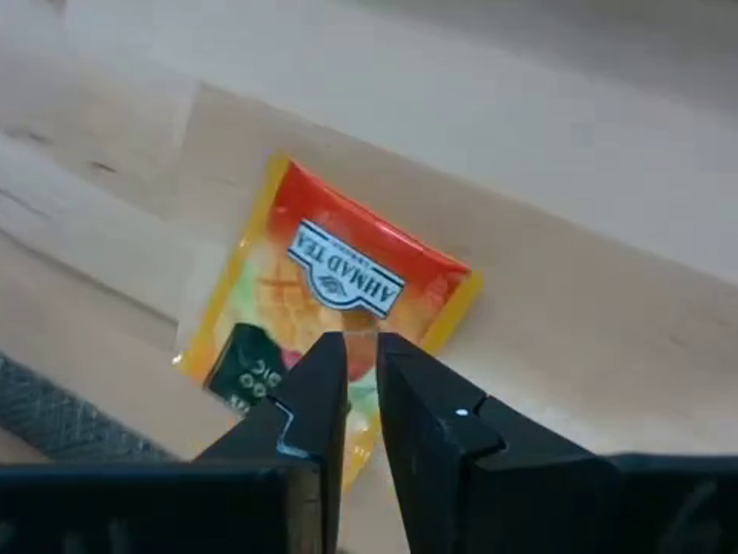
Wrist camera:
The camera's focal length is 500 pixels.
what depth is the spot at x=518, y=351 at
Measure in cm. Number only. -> 13.2
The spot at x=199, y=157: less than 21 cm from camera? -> Yes
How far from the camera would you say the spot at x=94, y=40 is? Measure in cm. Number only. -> 14.8
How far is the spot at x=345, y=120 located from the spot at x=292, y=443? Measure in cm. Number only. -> 9.4
